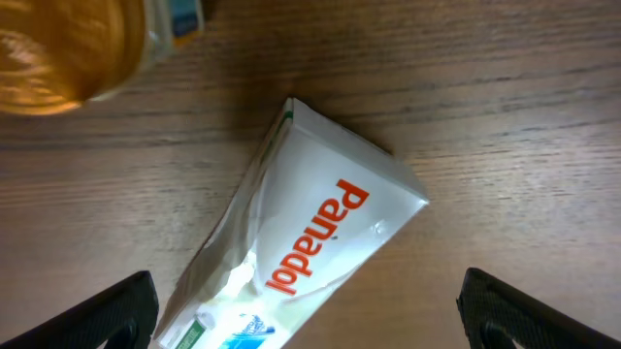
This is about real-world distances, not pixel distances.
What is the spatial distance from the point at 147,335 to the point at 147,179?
59 millimetres

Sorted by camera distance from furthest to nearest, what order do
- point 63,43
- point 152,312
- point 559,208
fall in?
point 559,208 → point 152,312 → point 63,43

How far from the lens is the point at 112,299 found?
7.5 cm

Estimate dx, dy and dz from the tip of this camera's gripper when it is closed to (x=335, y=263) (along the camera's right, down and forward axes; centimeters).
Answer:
(0.9, -0.4, 1.0)

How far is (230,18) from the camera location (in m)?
0.095

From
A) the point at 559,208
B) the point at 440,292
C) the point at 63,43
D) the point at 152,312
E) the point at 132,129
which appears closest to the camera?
the point at 63,43

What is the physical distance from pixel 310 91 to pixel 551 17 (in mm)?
78

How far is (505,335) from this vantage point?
0.078 meters

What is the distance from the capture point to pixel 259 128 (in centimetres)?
11.4

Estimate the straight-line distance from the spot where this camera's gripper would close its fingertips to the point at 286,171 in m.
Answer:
0.036

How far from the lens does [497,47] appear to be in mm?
101

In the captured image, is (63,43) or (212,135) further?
(212,135)

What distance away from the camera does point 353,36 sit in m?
0.098

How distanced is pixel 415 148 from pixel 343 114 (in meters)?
0.031

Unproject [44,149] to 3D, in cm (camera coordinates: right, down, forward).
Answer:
(-10.0, -1.0, 11.6)

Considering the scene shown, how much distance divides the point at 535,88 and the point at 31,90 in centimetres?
13.9

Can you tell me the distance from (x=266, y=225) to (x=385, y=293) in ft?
0.315

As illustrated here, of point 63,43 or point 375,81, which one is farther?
point 375,81

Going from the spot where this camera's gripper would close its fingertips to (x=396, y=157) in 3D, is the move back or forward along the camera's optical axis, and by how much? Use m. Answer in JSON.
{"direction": "forward", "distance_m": 0.025}

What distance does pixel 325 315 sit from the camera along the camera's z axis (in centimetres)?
17.2

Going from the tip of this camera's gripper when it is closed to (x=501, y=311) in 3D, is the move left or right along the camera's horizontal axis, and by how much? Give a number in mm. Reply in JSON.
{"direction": "right", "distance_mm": 47}

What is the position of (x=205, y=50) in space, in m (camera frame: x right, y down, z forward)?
(-0.034, -0.039, 0.099)

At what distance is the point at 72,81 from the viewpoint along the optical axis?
56 mm

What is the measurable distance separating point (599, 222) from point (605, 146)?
42 mm

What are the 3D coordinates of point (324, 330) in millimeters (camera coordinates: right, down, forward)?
(7, 89, 180)

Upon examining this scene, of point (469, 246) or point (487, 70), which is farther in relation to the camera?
point (469, 246)

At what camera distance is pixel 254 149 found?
11.8cm
